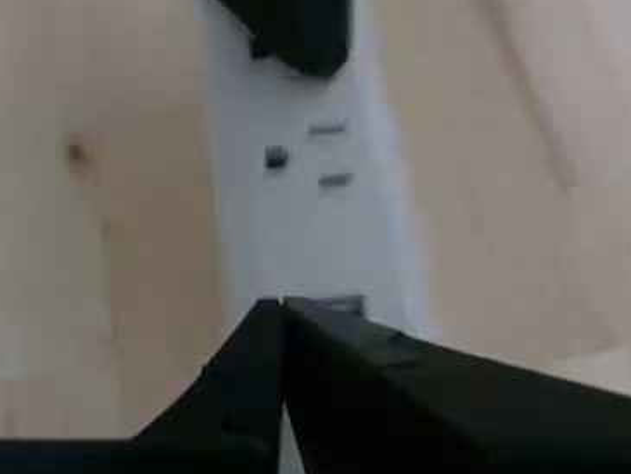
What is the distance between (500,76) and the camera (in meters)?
0.195

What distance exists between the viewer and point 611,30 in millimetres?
213

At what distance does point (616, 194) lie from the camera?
18.6cm

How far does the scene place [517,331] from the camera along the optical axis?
0.531ft

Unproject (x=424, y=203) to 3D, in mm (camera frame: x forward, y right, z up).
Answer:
(170, 31, 10)

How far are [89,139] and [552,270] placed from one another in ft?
0.454

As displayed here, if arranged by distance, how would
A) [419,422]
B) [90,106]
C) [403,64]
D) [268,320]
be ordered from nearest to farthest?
[419,422] → [268,320] → [90,106] → [403,64]

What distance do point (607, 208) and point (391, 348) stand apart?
5.03 inches

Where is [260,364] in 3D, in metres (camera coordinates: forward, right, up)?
(0.075, -0.008, -0.017)

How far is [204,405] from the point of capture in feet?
0.207

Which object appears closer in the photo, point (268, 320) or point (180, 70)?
point (268, 320)

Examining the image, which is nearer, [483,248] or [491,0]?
[483,248]

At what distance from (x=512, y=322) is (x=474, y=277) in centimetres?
1.5

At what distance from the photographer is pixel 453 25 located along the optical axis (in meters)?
0.199

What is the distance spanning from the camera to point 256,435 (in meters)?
0.058

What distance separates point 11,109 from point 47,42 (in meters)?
0.026

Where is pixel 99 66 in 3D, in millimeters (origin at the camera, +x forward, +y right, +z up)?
(163, -67, 53)

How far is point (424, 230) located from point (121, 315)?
0.088 metres

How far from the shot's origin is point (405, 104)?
18.2 centimetres

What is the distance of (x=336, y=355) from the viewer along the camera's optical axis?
0.080 metres

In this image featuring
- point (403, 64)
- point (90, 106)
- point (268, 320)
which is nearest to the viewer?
point (268, 320)

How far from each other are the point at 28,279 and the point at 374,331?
3.71 inches

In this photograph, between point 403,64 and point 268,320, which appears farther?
point 403,64
